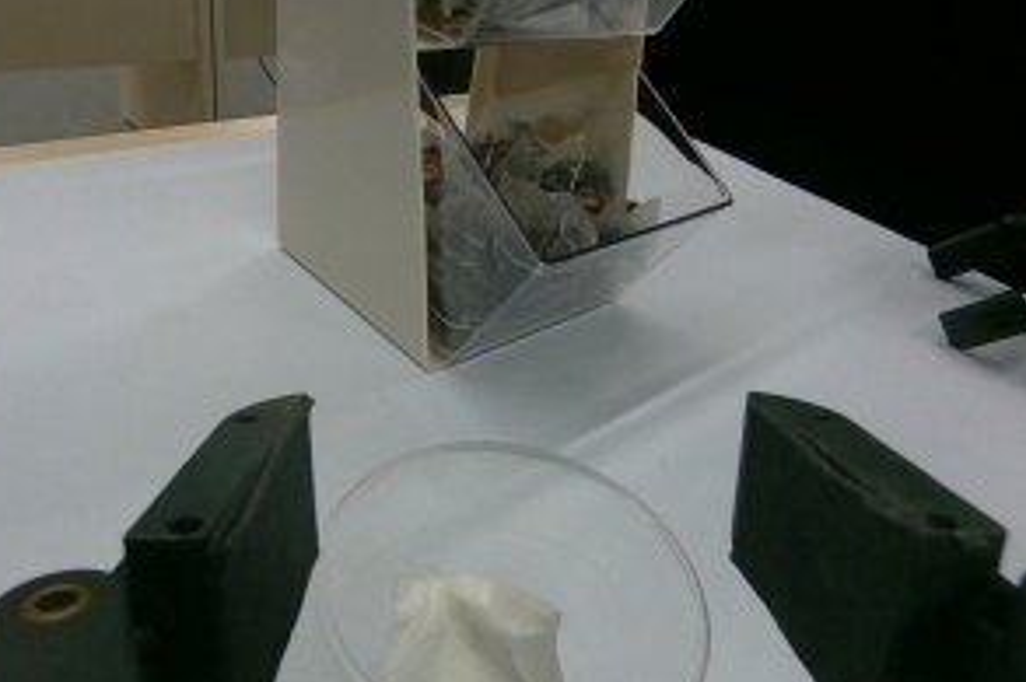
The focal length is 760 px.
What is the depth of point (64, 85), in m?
2.207
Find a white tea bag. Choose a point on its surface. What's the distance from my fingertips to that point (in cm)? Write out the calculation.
Where the fingertips would meet: at (534, 442), depth ~ 11.4 cm
White tea bag: at (481, 662), depth ~ 15.2 cm
Forward = object depth - fingertip depth = 15.2 - 11.4 = 3.8 cm
Right of the fingertips ~ -0.7 cm
Down from the fingertips ~ 4.7 cm
Straight-line distance = sqrt(forward**2 + right**2 + down**2) = sqrt(3.8**2 + (-0.7)**2 + 4.7**2) = 6.1 cm
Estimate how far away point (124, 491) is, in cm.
25.8
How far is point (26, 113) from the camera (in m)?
2.087
